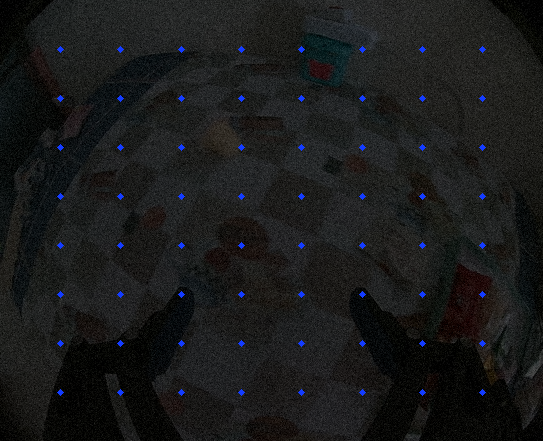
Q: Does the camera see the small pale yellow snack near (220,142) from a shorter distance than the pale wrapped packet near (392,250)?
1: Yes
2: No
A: 2
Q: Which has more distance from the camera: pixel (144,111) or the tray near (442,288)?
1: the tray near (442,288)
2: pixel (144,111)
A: 2
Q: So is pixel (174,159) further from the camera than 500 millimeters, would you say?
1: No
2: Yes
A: 1
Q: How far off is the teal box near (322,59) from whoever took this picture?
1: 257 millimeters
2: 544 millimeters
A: 1
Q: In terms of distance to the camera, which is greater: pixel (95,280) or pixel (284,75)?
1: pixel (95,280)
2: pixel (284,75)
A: 2
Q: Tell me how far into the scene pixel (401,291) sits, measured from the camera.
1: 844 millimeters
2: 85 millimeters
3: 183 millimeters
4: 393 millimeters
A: 3
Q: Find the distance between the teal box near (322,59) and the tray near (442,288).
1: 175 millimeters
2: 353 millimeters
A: 2
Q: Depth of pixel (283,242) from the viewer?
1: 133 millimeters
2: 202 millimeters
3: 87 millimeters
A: 2
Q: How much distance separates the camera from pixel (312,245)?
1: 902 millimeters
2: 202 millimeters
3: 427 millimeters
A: 2
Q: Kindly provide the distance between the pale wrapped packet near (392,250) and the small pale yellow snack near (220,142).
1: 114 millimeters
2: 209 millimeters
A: 2
